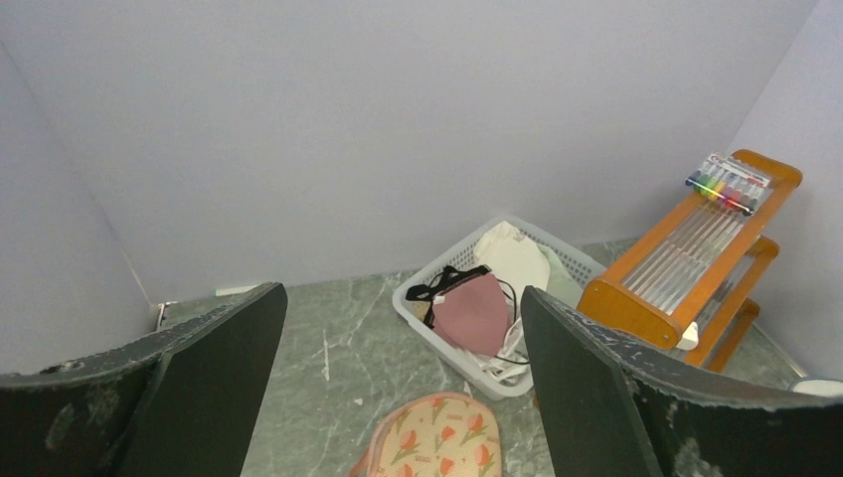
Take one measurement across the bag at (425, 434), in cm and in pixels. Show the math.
True size ≈ 18.1 cm
Opposite edges: (374, 434), (498, 434)
Apparent size = 498 − 374 = 124 px
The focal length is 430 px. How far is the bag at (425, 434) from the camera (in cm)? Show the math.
Distance from the camera = focal length × true size ÷ apparent size = 430 × 18.1 ÷ 124 = 62.8 cm
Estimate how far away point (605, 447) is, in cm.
8.2
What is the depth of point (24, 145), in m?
0.508
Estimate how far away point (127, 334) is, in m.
0.700
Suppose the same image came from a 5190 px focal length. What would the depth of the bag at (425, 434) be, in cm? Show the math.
Distance from the camera = focal length × true size ÷ apparent size = 5190 × 18.1 ÷ 124 = 757.6 cm
